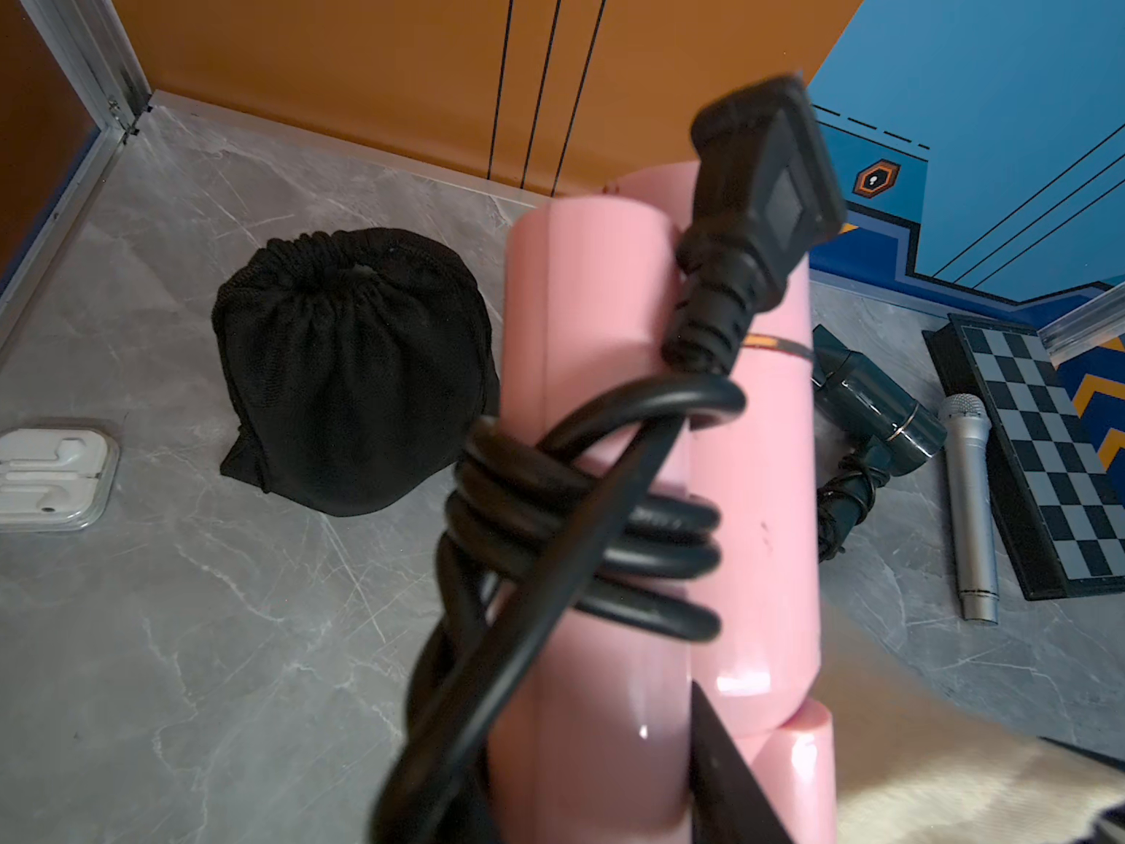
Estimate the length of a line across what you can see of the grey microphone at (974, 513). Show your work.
True span: about 22.9 cm
Edges: (962, 394), (986, 623)
Span in pixels = sqrt((986 - 962)^2 + (623 - 394)^2) = 230 px
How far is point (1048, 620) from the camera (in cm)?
51.8
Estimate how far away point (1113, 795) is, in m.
0.152
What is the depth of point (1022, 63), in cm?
43.8
